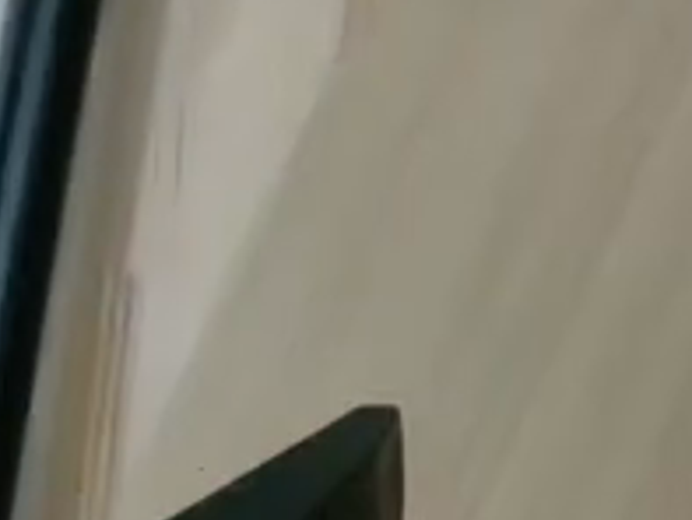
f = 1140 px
How far off is point (602, 15) from whoever took this picture?
28.6 cm
Need depth of point (314, 261) from the camera.
30.2 cm
i need the depth for point (173, 12)
39.1 cm
depth from camera for point (479, 493)
26.9 cm
